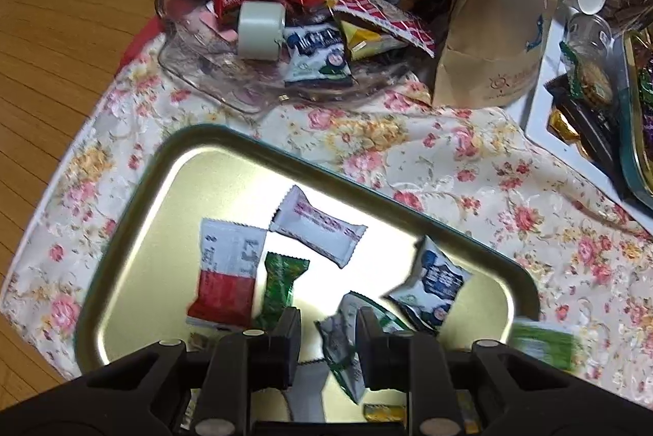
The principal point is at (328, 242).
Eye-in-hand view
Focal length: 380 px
What are the coordinates, in m, of the green candy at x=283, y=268 in a camera-centered frame with axes x right, y down, z forward? Answer: (-0.031, 0.029, 0.262)
Where would the red-white packet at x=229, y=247 be in the camera's coordinate system (x right, y down, z forward)? Give x, y, z in m. Answer: (-0.068, 0.014, 0.256)
